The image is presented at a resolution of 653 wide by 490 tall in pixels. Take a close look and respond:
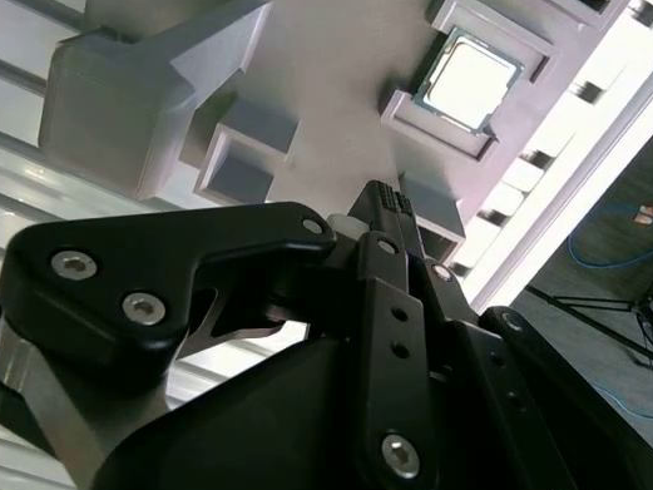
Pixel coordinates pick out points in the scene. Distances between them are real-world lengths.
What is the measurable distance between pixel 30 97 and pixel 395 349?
26.0cm

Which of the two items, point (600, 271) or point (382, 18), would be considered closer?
point (382, 18)

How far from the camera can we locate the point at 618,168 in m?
0.259

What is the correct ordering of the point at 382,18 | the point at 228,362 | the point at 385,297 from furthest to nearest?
the point at 228,362
the point at 382,18
the point at 385,297

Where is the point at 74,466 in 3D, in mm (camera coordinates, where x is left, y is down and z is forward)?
(35, 31, 69)

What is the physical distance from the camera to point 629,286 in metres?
1.322

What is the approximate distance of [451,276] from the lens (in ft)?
0.431

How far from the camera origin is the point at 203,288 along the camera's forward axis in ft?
0.312

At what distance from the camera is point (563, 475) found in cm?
7.0

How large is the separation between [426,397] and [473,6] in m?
0.186

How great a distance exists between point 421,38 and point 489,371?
0.602 feet

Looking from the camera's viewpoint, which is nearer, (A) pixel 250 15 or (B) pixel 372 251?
(B) pixel 372 251

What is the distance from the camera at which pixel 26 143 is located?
0.277m

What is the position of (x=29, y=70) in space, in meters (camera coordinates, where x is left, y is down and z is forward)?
(0.150, -0.088, 0.254)

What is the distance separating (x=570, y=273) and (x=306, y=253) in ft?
4.529

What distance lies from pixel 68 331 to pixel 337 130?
0.200 metres

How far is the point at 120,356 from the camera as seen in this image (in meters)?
0.070

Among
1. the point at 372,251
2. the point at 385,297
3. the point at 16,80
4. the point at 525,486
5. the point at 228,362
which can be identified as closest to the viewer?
the point at 525,486

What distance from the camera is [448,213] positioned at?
9.86 inches

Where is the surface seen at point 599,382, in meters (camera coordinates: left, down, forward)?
(-0.853, 0.431, 1.505)

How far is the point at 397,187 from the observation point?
0.876 feet

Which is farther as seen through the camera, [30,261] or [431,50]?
[431,50]

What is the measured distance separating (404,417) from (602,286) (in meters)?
1.468
